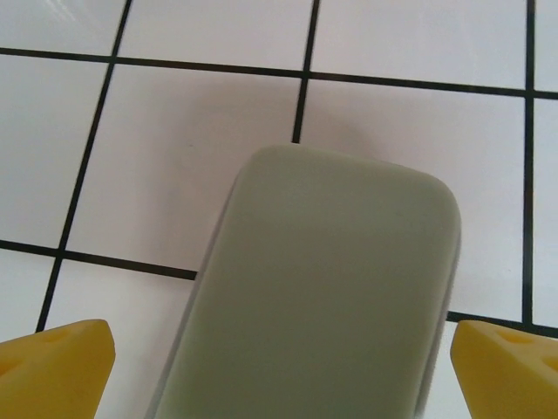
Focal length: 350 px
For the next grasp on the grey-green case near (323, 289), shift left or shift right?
right
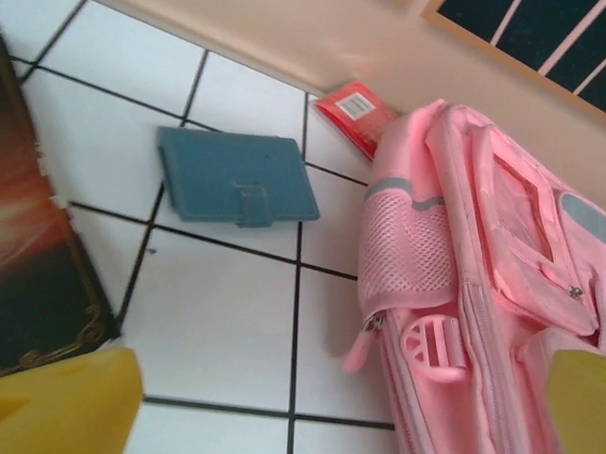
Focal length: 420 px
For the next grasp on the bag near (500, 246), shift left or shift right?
right
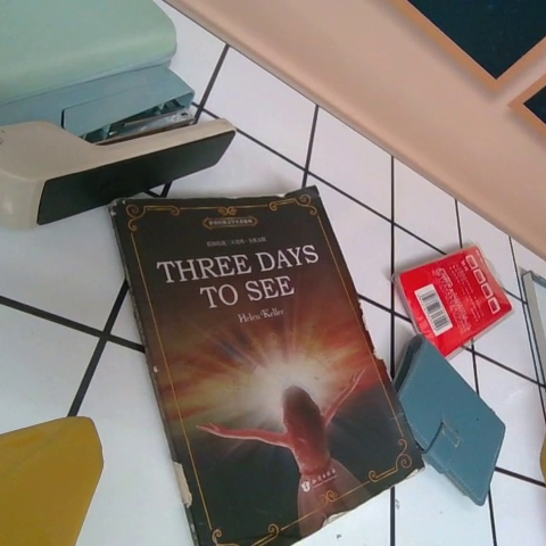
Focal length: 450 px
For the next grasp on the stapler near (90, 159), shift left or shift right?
left
